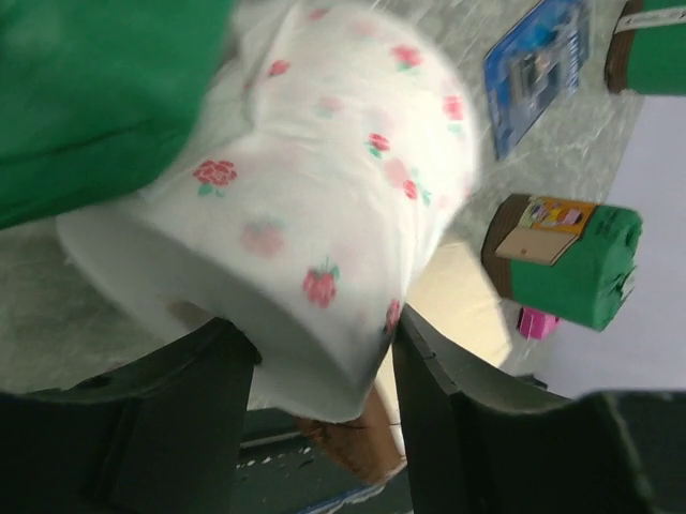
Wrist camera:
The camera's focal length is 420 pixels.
<question>If a printed copy of the photo were rotated by 180 degrees twice, where would the blue packet at pixel (x=532, y=66) be, right or left? Answer in JSON.</question>
<answer>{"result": "right"}</answer>
<question>Swinging the camera right or left would put the green roll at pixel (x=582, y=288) closer to the centre of view. Which is it? Answer in JSON.</question>
<answer>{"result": "right"}</answer>
<question>To open up the sideways distance to the blue packet at pixel (x=532, y=66), should the arm shift right or left as seen by the wrist camera? Answer in JSON.</question>
<answer>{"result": "left"}</answer>
